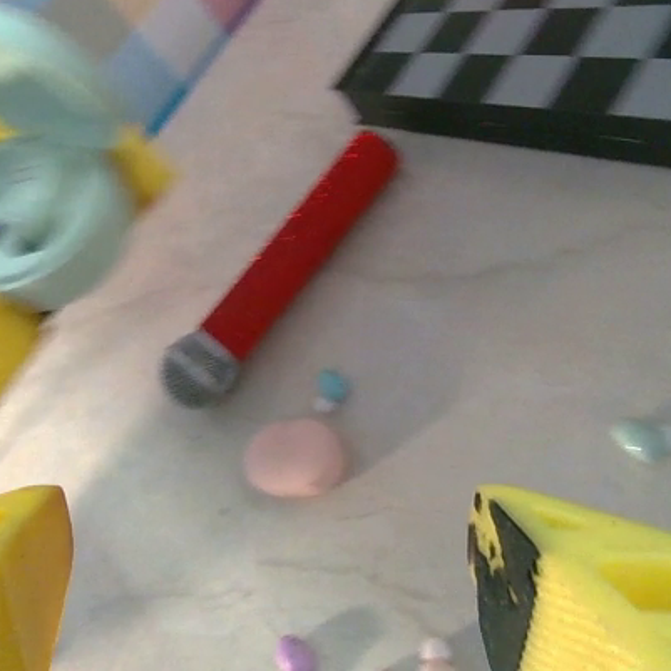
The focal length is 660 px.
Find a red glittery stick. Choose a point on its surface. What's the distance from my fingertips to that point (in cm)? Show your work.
Where the fingertips would meet: at (268, 519), depth ≈ 9.3 cm
Red glittery stick: at (312, 231), depth ≈ 45.4 cm
Ahead = object depth - fingertip depth = 45.4 - 9.3 = 36.1 cm
Right of the fingertips ≈ 3.6 cm
Down from the fingertips ≈ -6.3 cm
Straight-line distance = √(ahead² + right² + down²) = √(36.1² + 3.6² + (-6.3)²) = 36.8 cm
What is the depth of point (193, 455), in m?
0.446
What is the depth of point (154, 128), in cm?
79.7
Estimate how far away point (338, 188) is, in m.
0.457
